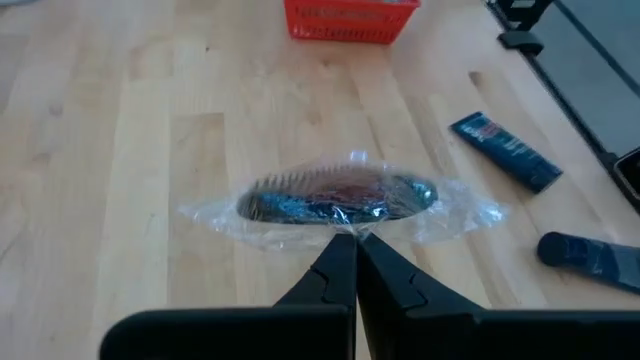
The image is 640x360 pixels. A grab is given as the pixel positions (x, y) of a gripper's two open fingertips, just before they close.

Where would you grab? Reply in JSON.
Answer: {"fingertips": [[472, 162], [514, 129]]}

